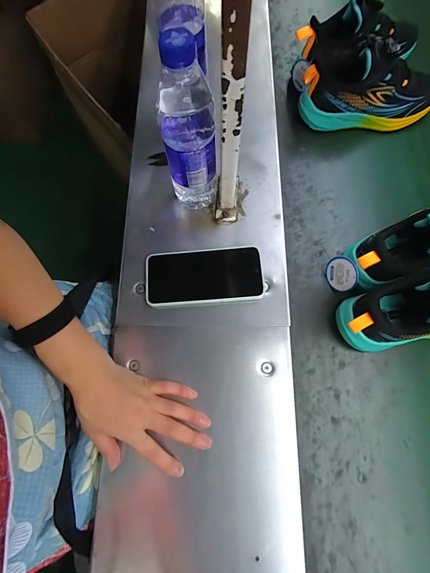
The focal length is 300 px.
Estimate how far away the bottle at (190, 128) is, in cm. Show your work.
Endpoints: (181, 27), (191, 208)
Real size: about 21.4 cm
Size in pixels = sqrt((191 - 181)^2 + (208 - 27)^2) = 181 px
Distance from the camera = focal length * real size / size in pixels = 300 * 21.4 / 181 = 35.5 cm
